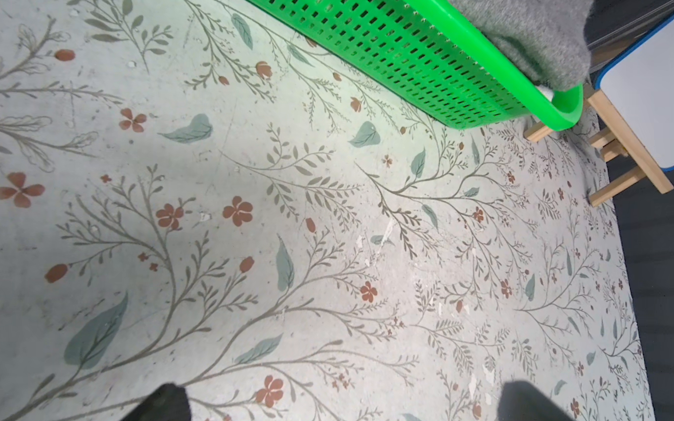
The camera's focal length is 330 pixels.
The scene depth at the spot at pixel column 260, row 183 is 20.3 cm.
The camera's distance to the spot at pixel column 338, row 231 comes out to 22.9 cm.
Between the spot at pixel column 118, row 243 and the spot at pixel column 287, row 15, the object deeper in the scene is the spot at pixel column 287, row 15.
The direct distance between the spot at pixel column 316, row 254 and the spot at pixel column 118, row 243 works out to 10.8 cm.
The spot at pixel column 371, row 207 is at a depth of 25.0 cm.
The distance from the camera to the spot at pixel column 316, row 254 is 21.5 cm.
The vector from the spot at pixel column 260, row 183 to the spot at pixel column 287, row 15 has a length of 10.8 cm.
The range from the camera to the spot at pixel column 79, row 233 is 14.9 cm.
